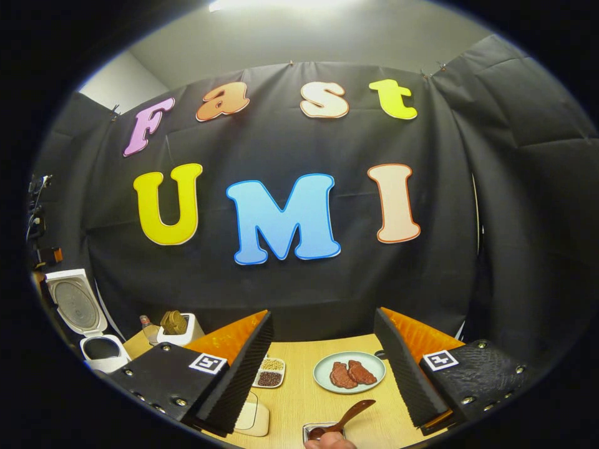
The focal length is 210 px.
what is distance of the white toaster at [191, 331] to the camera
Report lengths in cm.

About 46.4 cm

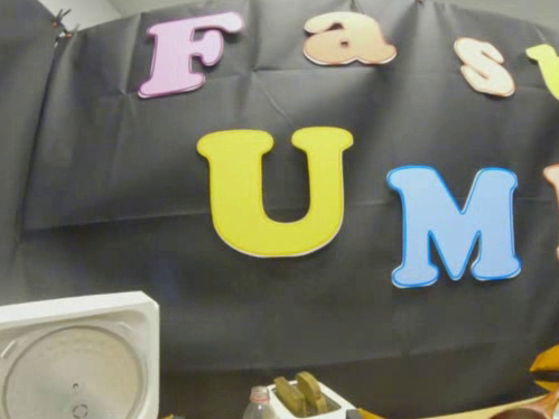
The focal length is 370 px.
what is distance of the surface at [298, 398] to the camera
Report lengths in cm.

About 55.6 cm

